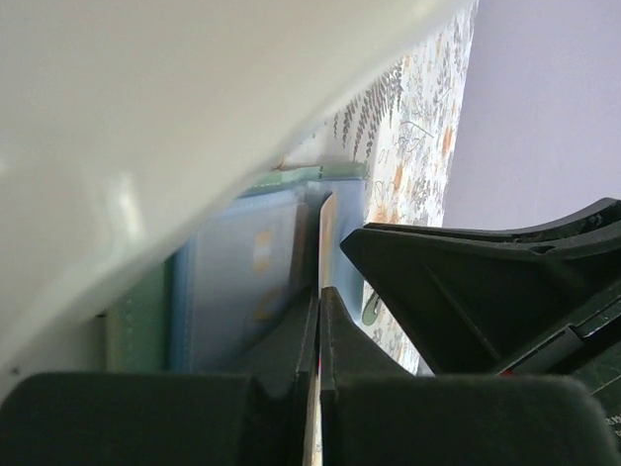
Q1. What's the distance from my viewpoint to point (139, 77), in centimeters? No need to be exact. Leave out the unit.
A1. 8

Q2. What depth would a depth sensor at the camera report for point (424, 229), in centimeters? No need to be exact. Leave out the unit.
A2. 20

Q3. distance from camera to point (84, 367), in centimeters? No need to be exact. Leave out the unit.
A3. 8

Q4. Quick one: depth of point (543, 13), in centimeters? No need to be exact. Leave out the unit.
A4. 60

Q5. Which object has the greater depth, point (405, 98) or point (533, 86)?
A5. point (533, 86)

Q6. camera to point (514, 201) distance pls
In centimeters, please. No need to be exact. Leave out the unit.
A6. 62

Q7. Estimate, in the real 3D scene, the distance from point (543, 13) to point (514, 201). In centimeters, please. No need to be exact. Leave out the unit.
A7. 27

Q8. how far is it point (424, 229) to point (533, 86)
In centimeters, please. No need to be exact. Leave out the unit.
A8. 53

